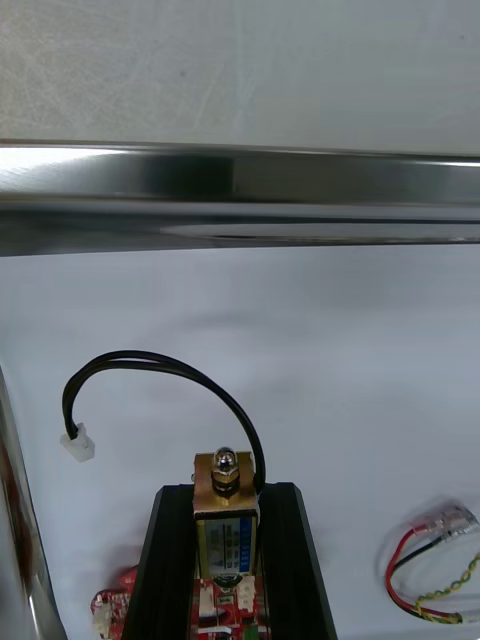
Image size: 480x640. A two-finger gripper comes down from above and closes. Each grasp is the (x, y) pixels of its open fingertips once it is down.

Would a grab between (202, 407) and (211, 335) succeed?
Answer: Yes

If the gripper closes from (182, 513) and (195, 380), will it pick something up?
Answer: No

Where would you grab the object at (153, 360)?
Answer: [[170, 405], [173, 326]]

